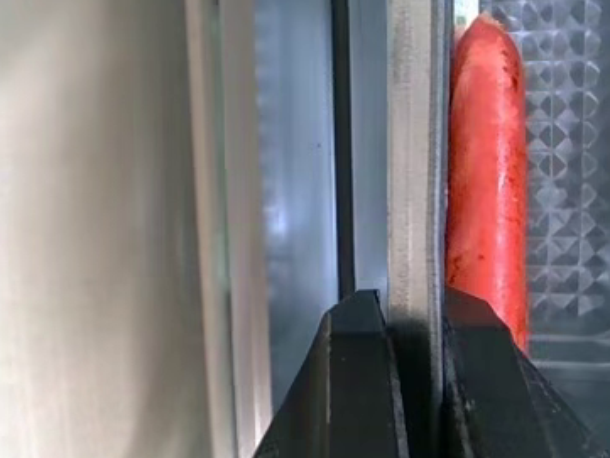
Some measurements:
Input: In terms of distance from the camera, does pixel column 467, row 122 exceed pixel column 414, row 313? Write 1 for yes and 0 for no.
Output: 1
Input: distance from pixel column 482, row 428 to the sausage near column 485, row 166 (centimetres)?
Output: 4.4 cm.
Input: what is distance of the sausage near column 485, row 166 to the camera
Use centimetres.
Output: 9.5 cm.
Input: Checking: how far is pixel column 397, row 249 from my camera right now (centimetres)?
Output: 7.5 cm.
